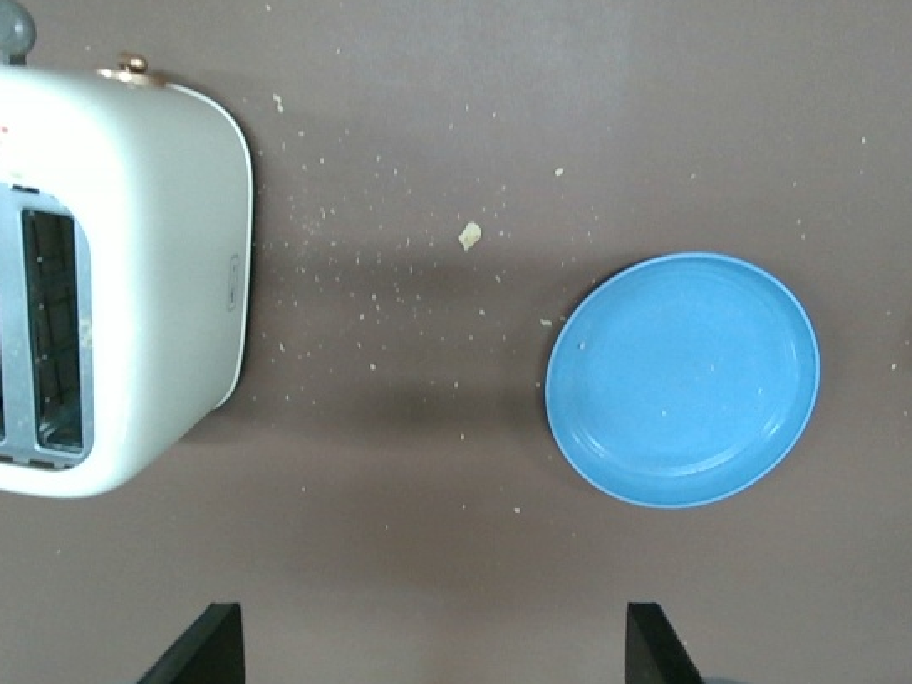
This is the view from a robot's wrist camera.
For a straight-on approach to the plate at pixel <683, 371>, shift the end effector 6.4 inches to the right and 1.3 inches up.
For a straight-on approach to the toaster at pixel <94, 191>, shift the end effector 6.6 inches to the left and 5.2 inches up.
Counting only the direction the gripper points, the toaster is ahead of the jaw tips by 5.8 inches.
In the gripper's forward direction, the gap from the tips to the plate at pixel <683, 371> measures 12.9 inches.
